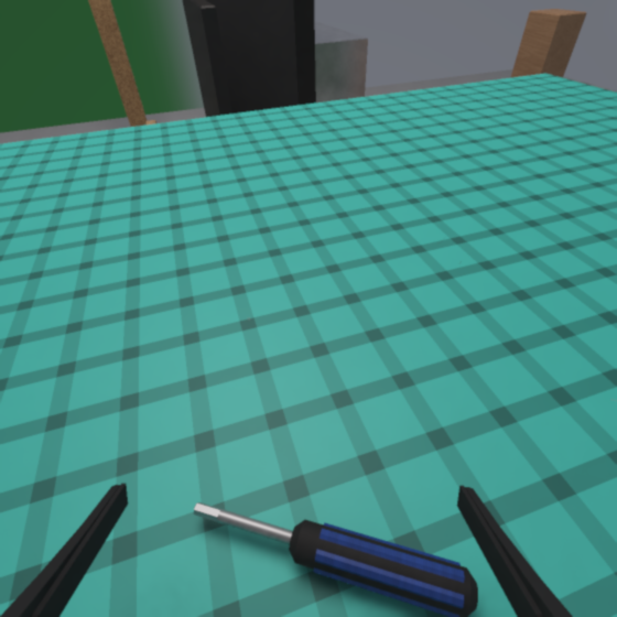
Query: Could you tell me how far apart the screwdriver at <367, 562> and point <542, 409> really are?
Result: 0.112 m
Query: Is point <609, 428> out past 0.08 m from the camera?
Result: Yes
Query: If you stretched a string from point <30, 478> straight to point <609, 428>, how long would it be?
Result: 0.256 m
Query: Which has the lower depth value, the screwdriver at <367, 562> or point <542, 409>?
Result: The screwdriver at <367, 562>
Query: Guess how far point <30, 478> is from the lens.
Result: 0.162 m
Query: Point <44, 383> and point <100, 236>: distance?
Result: 0.148 m
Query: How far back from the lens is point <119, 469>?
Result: 0.163 m
